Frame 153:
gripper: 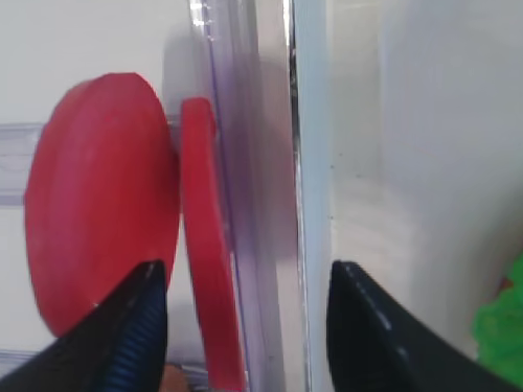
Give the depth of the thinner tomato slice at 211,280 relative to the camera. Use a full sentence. The z-distance from the camera to the thinner tomato slice at 211,280 is 4.7 inches.
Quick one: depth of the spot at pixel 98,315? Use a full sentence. Relative to the camera, the spot at pixel 98,315 sits at a depth of 3.6 inches.
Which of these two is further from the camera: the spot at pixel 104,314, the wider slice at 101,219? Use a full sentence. In terms of distance to the camera, between the spot at pixel 104,314 and the wider slice at 101,219 the larger belongs to the wider slice at 101,219.
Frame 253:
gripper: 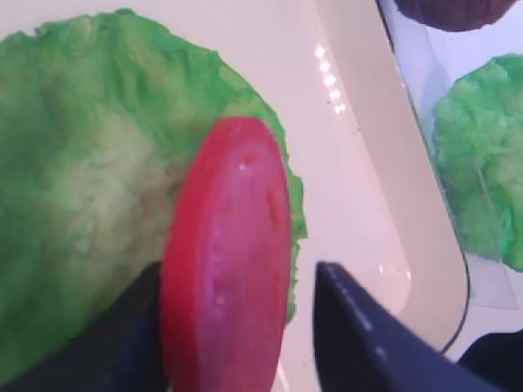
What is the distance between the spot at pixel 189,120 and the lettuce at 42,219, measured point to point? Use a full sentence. Going straight from the spot at pixel 189,120 to the lettuce at 42,219 covers 2.0 inches.
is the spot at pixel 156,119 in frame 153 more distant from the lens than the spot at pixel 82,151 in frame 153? Yep.
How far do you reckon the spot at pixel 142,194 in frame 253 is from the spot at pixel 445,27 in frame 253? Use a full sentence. The direct distance between the spot at pixel 142,194 in frame 253 and the spot at pixel 445,27 in frame 253 works out to 6.0 inches.
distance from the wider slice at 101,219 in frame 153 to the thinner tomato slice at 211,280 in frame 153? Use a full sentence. The 3D distance between the wider slice at 101,219 in frame 153 and the thinner tomato slice at 211,280 in frame 153 comes to 1.3 inches.
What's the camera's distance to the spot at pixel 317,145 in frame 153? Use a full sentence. The estimated depth of the spot at pixel 317,145 in frame 153 from the camera is 7.1 inches.
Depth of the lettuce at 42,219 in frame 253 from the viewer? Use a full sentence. The distance from the camera to the lettuce at 42,219 in frame 253 is 5.1 inches.
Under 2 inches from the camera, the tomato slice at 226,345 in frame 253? Nope.
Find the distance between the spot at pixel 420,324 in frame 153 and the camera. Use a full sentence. The distance from the camera to the spot at pixel 420,324 in frame 153 comes out to 3.6 inches.
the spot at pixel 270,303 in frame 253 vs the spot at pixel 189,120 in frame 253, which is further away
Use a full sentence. From the camera's viewpoint, the farther of the spot at pixel 270,303 in frame 253 and the spot at pixel 189,120 in frame 253 is the spot at pixel 189,120 in frame 253.
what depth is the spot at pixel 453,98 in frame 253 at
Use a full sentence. By my estimate, the spot at pixel 453,98 in frame 253 is 10.4 inches from the camera.
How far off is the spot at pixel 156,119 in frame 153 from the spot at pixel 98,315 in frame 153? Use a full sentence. The real-world distance between the spot at pixel 98,315 in frame 153 and the spot at pixel 156,119 in frame 153 is approximately 3.4 inches.
